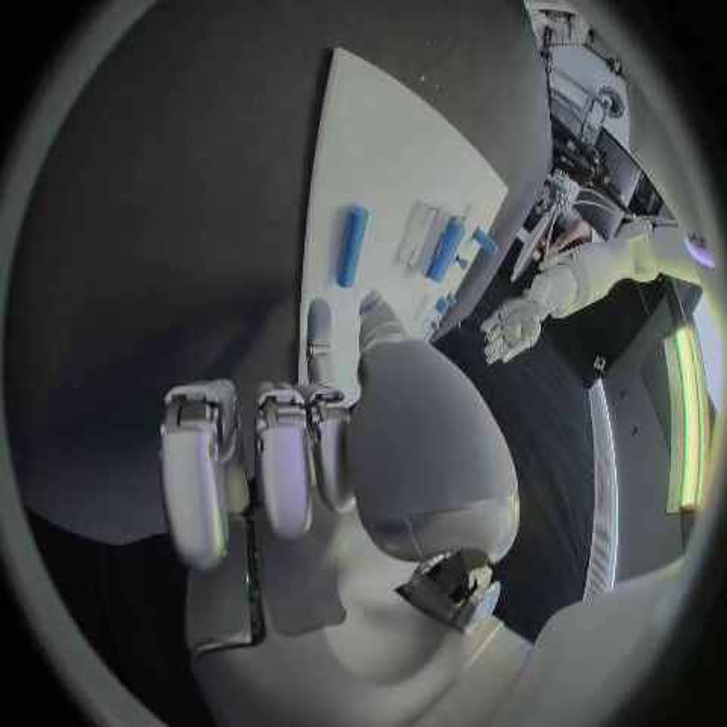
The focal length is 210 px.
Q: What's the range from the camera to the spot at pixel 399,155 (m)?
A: 0.118
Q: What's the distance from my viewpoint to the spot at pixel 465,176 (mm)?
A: 175
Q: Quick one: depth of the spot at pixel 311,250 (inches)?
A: 5.0
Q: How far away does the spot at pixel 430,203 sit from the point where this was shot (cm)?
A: 17.5
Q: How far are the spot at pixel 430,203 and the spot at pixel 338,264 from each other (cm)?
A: 11.3
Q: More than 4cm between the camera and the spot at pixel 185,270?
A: yes
